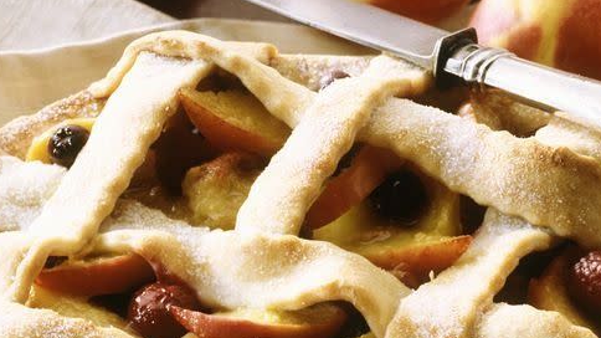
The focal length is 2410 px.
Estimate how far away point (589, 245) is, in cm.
65.1
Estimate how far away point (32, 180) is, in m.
0.67
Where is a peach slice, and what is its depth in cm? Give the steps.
Location: (265, 326)
Edges: (180, 326), (342, 327)
Size in the image = √((342 − 180)² + (327 − 326)²) = 162 px
Actual size ≈ 4.2 cm
Depth = focal length × actual size ÷ size in the image = 2410 × 4.2 ÷ 162 = 62.5 cm
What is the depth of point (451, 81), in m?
0.70
